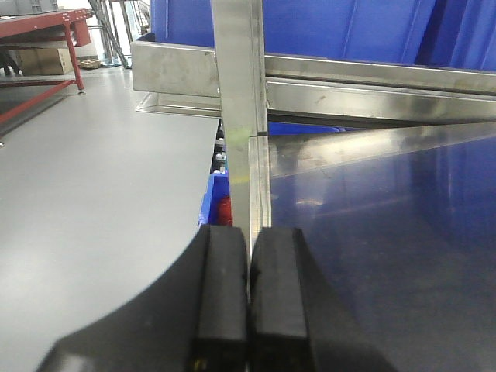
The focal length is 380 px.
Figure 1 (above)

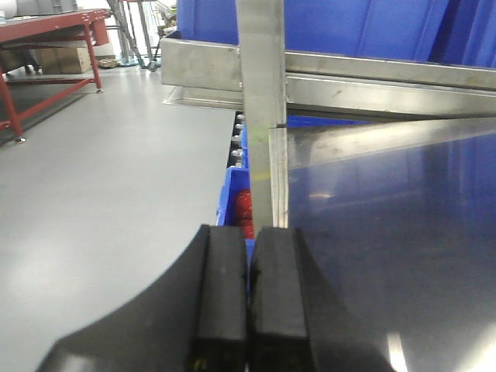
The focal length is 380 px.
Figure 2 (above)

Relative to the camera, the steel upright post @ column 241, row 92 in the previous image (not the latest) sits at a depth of 52.0 cm.
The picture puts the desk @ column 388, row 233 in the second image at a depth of 33.3 cm.
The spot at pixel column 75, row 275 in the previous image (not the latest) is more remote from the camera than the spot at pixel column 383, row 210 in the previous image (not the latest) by 88.3 cm.
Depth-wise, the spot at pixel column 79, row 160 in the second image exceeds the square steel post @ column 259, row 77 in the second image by 162.5 cm.
